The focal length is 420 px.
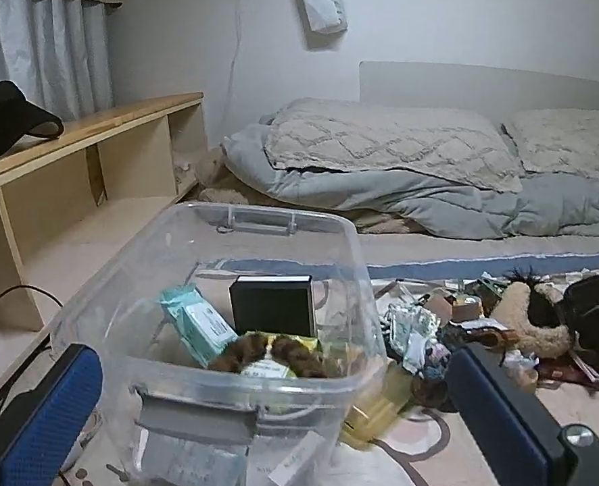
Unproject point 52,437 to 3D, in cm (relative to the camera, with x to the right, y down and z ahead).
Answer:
(-5.7, 4.6, 7.7)

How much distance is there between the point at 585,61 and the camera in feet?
3.933

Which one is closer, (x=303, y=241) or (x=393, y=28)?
(x=303, y=241)

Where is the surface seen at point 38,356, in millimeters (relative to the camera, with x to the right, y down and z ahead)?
(-418, 189, 559)

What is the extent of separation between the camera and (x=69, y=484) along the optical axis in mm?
327

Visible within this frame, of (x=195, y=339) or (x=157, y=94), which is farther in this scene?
(x=157, y=94)

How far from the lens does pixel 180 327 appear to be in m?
0.528

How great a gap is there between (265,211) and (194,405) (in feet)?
1.203

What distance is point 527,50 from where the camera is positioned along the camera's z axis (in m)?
1.221

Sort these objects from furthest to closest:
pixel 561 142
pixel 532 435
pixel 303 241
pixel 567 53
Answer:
1. pixel 567 53
2. pixel 561 142
3. pixel 303 241
4. pixel 532 435

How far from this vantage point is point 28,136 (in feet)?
1.937

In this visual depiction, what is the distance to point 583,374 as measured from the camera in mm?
465

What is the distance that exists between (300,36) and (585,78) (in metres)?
1.106

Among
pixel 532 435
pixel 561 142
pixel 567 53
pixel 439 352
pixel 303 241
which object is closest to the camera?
pixel 532 435

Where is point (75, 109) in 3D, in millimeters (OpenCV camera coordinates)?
(-660, -395, 1058)

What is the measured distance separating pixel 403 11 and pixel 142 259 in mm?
1227

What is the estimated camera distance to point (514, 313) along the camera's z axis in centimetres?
52.4

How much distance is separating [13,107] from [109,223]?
0.518m

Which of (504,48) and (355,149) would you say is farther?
(504,48)

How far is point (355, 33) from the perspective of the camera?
1.264m

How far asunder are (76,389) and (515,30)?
1594mm

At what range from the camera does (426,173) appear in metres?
0.988

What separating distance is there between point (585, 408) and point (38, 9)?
1446 millimetres
